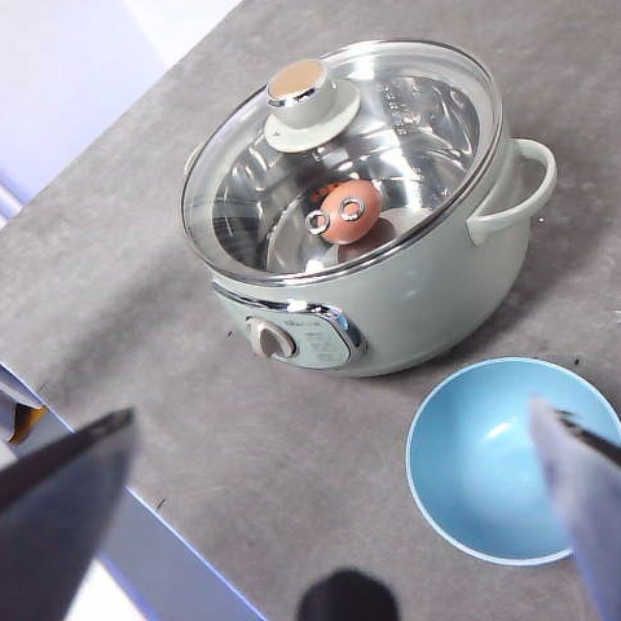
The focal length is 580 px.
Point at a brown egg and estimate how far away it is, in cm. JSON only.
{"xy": [349, 206], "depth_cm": 44.3}
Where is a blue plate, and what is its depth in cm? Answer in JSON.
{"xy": [474, 471], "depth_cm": 36.8}
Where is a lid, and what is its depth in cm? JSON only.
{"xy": [399, 117], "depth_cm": 46.1}
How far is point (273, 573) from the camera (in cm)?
39.5
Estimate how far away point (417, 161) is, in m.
0.48
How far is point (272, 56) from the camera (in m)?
0.82
